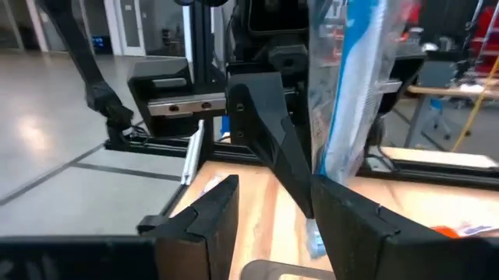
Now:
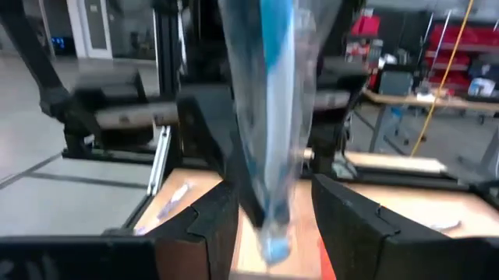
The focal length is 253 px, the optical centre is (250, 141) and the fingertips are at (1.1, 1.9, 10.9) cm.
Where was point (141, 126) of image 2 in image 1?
[189, 115]
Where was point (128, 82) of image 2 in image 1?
[177, 71]
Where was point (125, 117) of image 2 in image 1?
[175, 106]
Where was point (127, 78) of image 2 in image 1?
[177, 67]
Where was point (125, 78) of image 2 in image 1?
[175, 68]
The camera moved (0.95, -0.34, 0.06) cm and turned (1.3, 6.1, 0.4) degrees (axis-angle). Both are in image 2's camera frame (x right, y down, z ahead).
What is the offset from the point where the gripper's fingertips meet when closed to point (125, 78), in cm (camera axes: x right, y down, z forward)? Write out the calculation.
Match in image 1: (175, 68)
Lens distortion: small, but there's too little parallax to triangulate reliably
Estimated depth ~ 14.0 cm
Right of the camera = (x - centre x) * depth / focal length = (125 - 250) * 14.0 / 253 = -6.9 cm
Down from the camera = (y - centre y) * depth / focal length = (78 - 141) * 14.0 / 253 = -3.5 cm
Offset = (right, down, depth) - fingertips = (-6.9, -3.5, 14.0) - (1.1, 1.9, 10.9) = (-8.0, -5.4, 3.1) cm
Between the fingers? no
